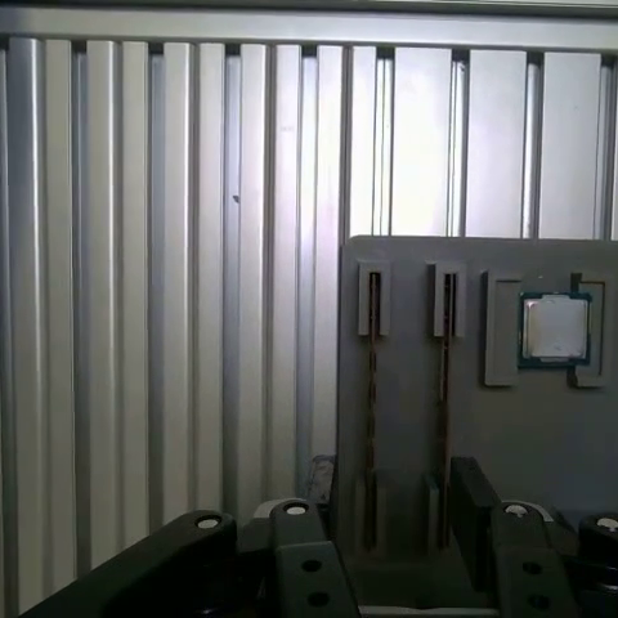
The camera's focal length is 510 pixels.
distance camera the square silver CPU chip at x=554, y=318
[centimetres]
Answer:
25
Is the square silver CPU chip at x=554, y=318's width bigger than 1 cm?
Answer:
Yes.
